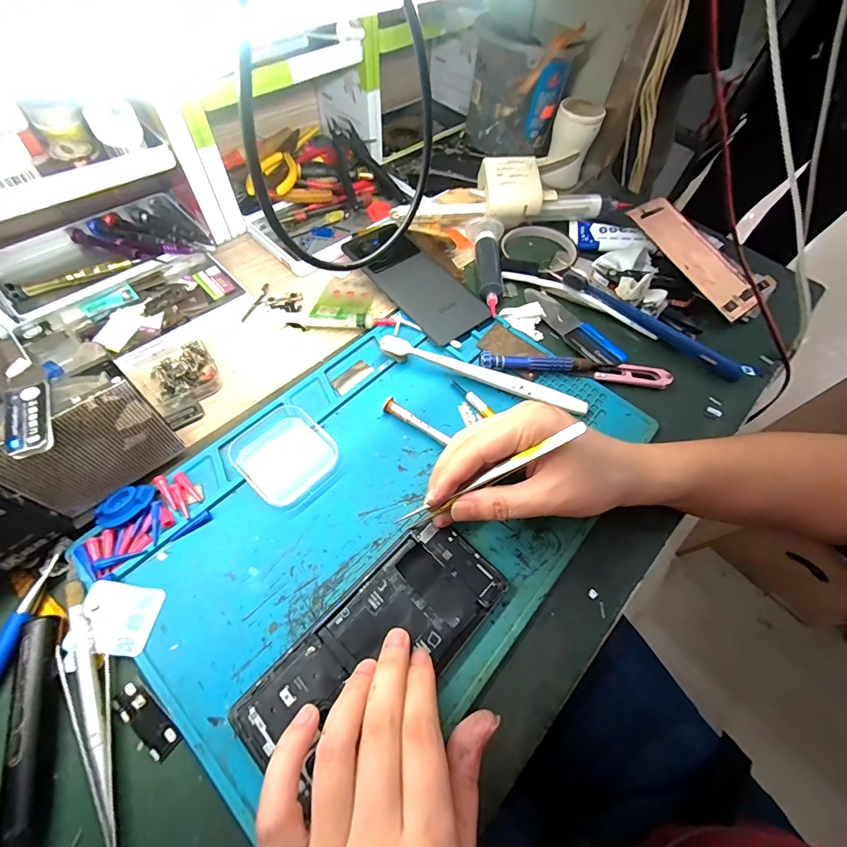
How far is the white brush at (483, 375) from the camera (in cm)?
33.9
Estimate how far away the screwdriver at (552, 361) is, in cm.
35.0
